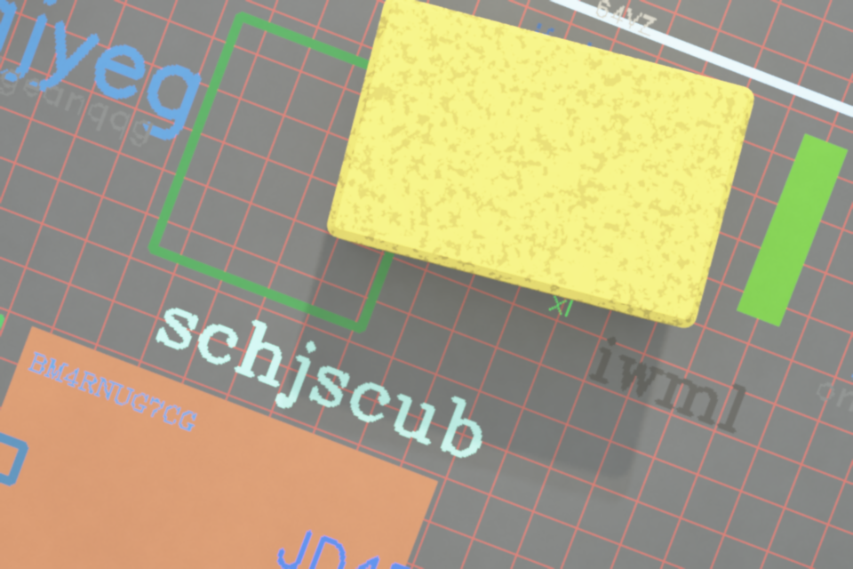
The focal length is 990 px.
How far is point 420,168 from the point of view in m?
0.221

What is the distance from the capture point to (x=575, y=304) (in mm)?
255

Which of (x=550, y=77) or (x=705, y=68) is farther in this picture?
(x=705, y=68)

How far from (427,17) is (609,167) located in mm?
53

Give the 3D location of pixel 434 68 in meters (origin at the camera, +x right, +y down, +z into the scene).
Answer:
(0.002, -0.048, 0.221)

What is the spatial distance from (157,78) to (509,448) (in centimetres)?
13.2

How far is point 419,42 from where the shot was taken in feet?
0.724

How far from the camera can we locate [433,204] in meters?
0.221

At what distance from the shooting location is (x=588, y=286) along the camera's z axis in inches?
8.72

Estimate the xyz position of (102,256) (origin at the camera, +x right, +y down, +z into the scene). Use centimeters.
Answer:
(-8.4, -0.7, 25.5)

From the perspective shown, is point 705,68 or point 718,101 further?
point 705,68

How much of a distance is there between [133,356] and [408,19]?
0.365 ft

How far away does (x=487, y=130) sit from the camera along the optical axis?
221 mm

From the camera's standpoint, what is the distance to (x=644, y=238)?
221 millimetres

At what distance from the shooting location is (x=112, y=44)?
0.254m

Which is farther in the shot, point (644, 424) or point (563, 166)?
point (644, 424)

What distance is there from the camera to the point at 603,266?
0.726 feet

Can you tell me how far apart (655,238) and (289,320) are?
0.095m

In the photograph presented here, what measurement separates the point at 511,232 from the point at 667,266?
3.6 centimetres

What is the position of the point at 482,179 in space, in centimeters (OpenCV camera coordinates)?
(1.3, -2.4, 22.1)

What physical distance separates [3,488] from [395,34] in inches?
6.05
